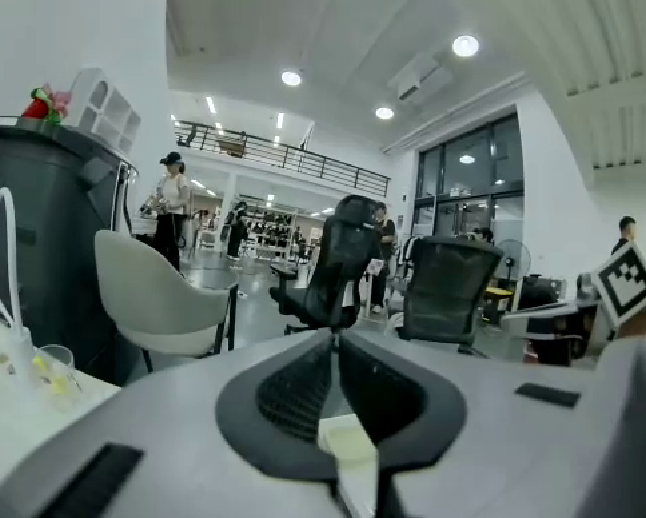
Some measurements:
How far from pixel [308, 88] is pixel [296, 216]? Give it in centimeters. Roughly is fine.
409
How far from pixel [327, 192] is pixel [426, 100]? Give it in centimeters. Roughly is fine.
418
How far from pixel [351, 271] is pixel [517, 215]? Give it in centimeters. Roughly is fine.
430
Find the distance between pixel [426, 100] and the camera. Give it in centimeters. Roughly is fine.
435
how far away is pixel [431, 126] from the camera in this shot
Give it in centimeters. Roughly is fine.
463
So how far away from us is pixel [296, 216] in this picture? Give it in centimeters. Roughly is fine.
626
